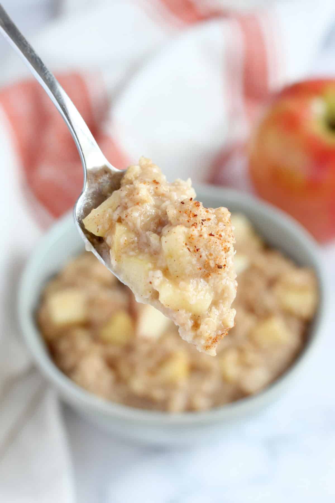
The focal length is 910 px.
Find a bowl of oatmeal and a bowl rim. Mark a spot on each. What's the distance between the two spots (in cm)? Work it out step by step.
Bowl of oatmeal: at (149, 345), depth: about 41.5 cm
Bowl rim: at (158, 415), depth: about 37.8 cm
Offset in the image plane: about 2.6 cm
Depth offset = 41.5 - 37.8 = 3.7 cm
Distance = sqrt(offset in the image plane^2 + depth offset^2) = sqrt(2.6^2 + 3.7^2) = 4.5 cm
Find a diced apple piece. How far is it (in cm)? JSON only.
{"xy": [186, 297], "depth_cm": 30.7}
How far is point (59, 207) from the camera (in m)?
0.475
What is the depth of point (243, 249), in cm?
45.7
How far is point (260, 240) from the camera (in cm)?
46.9
